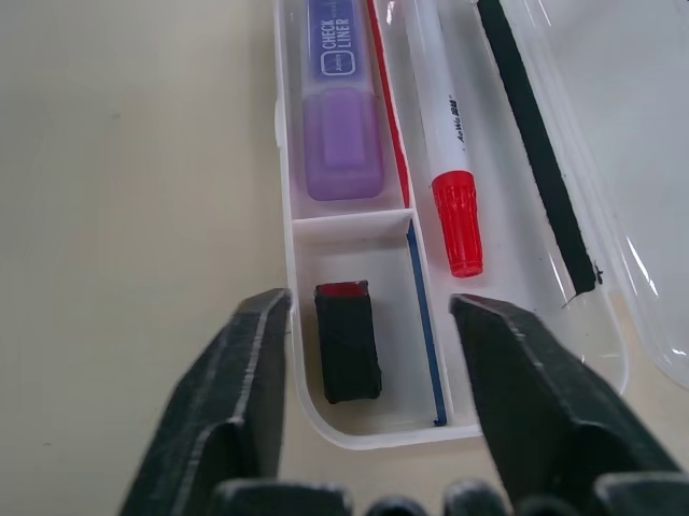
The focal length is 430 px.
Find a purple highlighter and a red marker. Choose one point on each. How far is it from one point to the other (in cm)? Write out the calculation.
Purple highlighter: at (341, 106), depth ≈ 13.9 cm
Red marker: at (439, 118), depth ≈ 14.1 cm
Gap across the image ≈ 3.3 cm
Depth gap = 14.1 - 13.9 = 0.2 cm
Straight-line distance = √(gap across the image² + depth gap²) = √(3.3² + 0.2²) = 3.3 cm
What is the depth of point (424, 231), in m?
0.133
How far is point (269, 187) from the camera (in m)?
0.146
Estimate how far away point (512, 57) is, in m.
0.151
